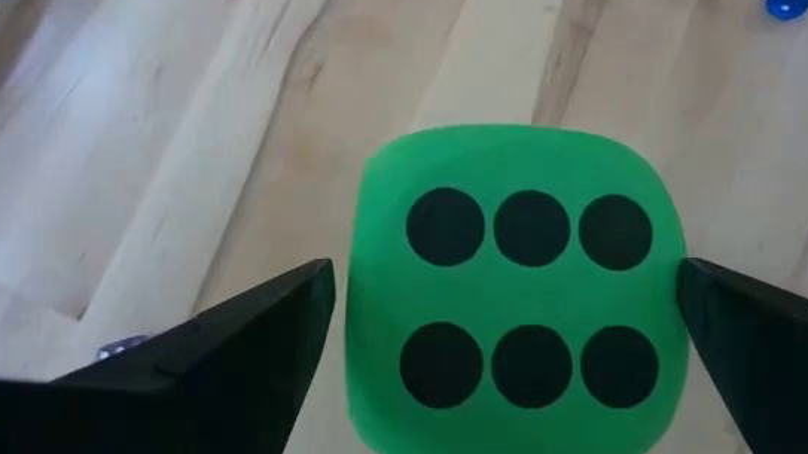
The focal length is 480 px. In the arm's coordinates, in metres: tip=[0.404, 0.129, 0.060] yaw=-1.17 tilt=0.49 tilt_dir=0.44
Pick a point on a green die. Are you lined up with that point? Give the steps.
Green die: at (517, 337)
Where the gripper would land: (508, 275)
Gap right in the image ≈ 0.001 m
Gap up in the image ≈ -0.012 m
Image right, in the arm's axes = (cos(yaw), sin(yaw)) = (cos(-1.17), sin(-1.17)) = (0.390, -0.921)
Image up, in the arm's axes = (-sin(yaw), cos(yaw)) = (0.921, 0.390)
Move = gap right × image right + gap up × image up = 0.001 × (0.390, -0.921) + (-0.012) × (0.921, 0.390) = (-0.011, -0.006) m
Target = tip + move = (0.404, 0.129) + (-0.011, -0.006) = (0.393, 0.123) m
Distance to move = √((-0.011)² + (-0.006)²) = 0.013 m
Lined up (within 0.02 m)? 0.013 < 0.02, so yes
